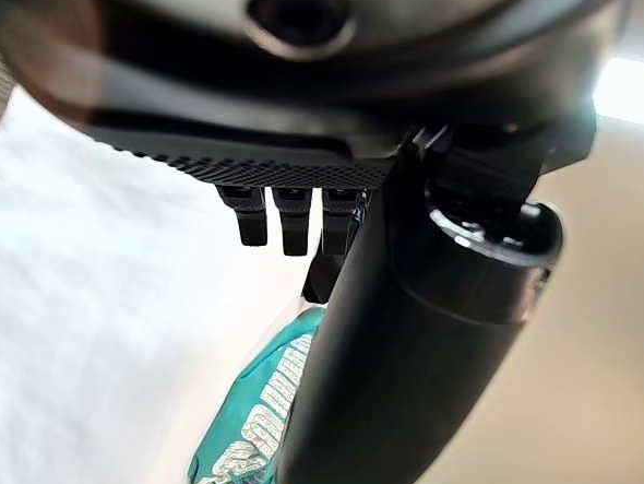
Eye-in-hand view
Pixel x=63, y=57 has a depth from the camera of 5 centimetres.
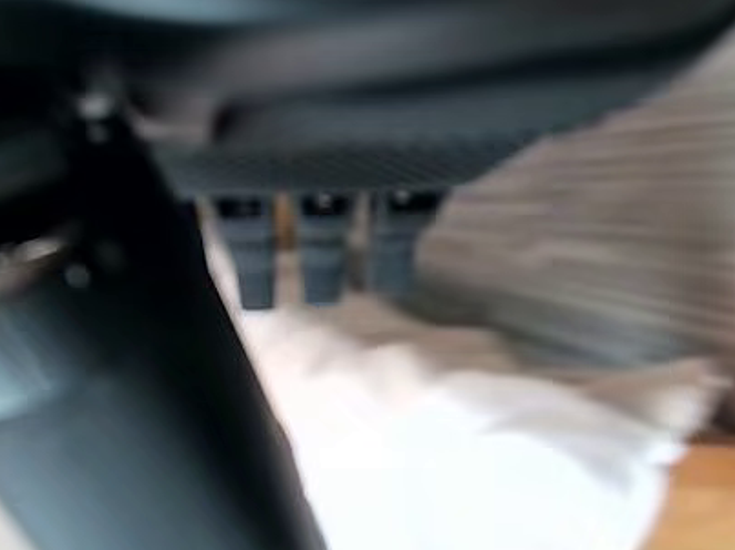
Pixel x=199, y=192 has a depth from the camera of 9 centimetres.
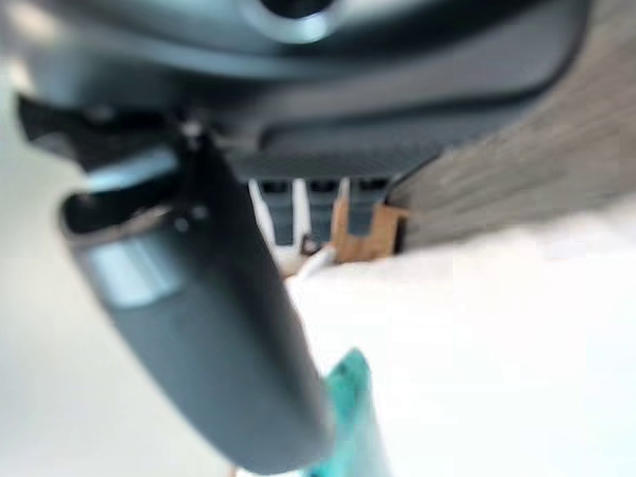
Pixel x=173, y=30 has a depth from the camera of 4 centimetres.
